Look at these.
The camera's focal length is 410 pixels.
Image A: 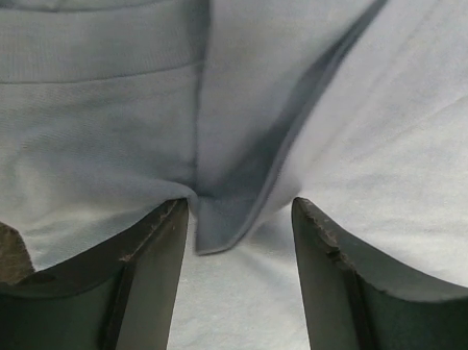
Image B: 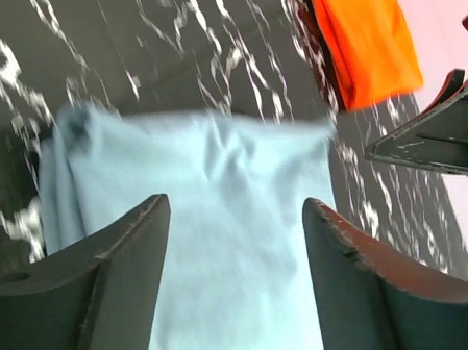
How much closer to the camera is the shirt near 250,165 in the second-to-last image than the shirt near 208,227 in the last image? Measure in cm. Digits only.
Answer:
13.8
